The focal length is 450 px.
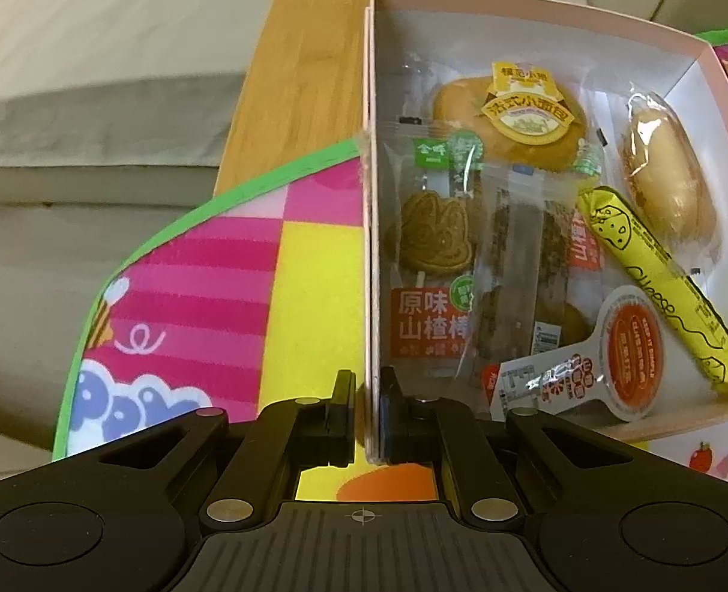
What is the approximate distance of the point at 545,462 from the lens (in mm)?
71

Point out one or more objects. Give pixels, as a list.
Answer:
- orange-printed wrapper (436,260)
- yellow cheese stick (661,284)
- clear sleeve (517,272)
- orange disc (619,362)
- yellow label (511,122)

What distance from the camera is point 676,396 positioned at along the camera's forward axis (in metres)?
0.163

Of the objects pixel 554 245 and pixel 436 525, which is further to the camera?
pixel 554 245

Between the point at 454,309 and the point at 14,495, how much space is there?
14.6 centimetres

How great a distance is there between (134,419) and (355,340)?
10.8cm

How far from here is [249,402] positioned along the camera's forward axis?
0.172 metres

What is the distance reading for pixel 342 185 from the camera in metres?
0.182

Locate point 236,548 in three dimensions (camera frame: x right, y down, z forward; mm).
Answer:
(-17, 34, 51)

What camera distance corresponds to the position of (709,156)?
0.174 meters

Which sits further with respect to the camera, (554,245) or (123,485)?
(554,245)

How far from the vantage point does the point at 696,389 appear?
16.4cm

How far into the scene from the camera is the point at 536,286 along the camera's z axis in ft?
0.532

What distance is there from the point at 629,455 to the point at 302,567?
65 millimetres

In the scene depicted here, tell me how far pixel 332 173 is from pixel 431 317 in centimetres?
7.5

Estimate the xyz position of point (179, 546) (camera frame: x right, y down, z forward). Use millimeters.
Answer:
(-25, 35, 50)

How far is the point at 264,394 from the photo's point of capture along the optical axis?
172mm
